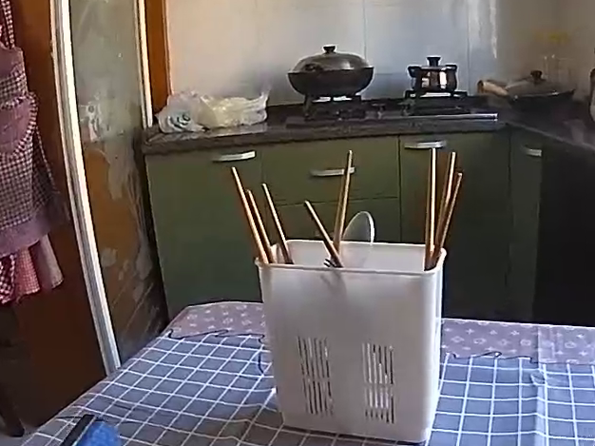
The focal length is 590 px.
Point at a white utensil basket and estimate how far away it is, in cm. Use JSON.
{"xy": [353, 340], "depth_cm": 45.5}
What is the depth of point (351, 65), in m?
2.044
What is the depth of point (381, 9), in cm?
231.3
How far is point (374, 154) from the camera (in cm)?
196.9
